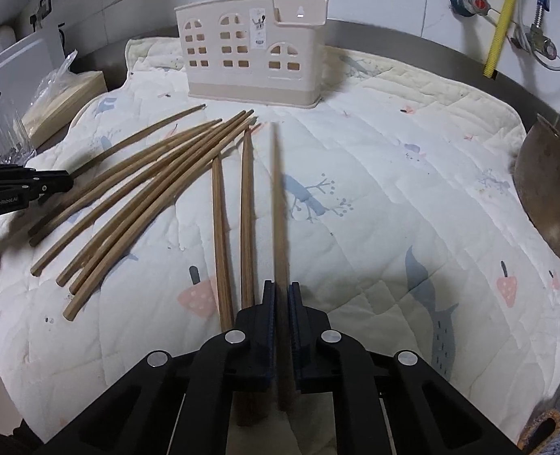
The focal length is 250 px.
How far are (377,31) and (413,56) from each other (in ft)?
0.21

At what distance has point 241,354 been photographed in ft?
0.24

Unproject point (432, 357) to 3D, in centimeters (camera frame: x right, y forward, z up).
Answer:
(8.2, 10.2, -7.0)

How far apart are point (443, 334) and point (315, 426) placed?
85 mm

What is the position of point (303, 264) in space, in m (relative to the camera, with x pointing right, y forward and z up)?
(0.014, 0.142, -0.021)

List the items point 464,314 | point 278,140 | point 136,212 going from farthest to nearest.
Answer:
point 278,140, point 136,212, point 464,314

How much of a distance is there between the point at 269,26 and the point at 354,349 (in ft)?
0.95

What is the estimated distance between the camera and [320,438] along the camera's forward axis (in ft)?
0.27

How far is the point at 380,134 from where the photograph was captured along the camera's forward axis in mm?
242

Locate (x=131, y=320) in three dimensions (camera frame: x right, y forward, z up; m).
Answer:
(-0.084, 0.116, -0.053)

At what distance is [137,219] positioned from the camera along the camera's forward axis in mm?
155

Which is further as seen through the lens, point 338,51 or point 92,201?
point 338,51

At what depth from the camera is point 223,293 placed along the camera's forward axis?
128 mm

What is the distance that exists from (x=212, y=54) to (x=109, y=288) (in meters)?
0.28

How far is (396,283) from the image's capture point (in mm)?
132

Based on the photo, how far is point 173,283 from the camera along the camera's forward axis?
0.13m

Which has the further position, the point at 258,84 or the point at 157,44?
the point at 157,44

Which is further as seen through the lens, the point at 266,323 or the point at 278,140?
the point at 278,140

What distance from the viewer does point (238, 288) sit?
13.3 centimetres

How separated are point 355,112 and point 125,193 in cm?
26.6

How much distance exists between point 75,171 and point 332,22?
391 millimetres

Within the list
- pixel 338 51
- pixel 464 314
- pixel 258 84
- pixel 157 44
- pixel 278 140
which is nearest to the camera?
pixel 464 314

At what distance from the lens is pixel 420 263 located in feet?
0.46
